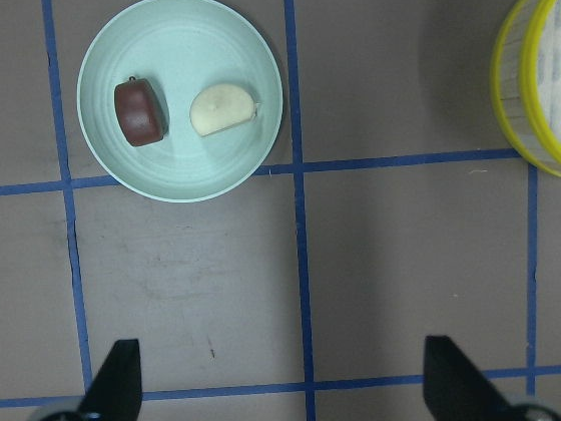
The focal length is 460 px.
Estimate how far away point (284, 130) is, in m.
0.48
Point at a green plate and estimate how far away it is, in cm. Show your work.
Location: (187, 44)
Edge pixels: (77, 98), (282, 98)
Apparent size = 282 - 77 = 205 px
True size ≈ 20.0 cm
Distance from the camera = focal length * true size / apparent size = 460 * 20.0 / 205 = 44.9 cm
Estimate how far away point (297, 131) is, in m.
0.48
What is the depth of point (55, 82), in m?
0.47
